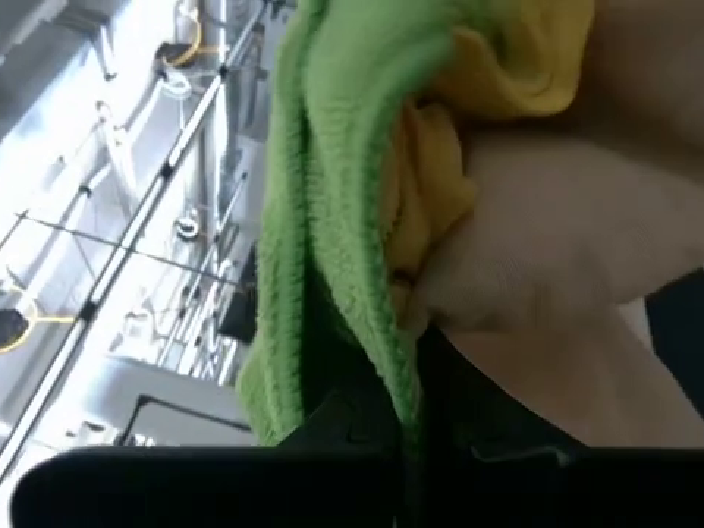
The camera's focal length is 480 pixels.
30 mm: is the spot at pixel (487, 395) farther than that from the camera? Yes.
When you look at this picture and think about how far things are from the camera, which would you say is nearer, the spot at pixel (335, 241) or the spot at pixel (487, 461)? The spot at pixel (487, 461).
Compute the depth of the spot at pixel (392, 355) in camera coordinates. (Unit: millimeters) ~85 mm.
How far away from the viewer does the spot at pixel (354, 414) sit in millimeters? ~65 mm.
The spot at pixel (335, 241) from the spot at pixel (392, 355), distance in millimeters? ~24 mm.
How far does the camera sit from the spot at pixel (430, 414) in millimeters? ~76 mm.
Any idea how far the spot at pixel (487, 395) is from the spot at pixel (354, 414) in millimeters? ~21 mm.
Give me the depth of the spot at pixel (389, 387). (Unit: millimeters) ~73 mm.
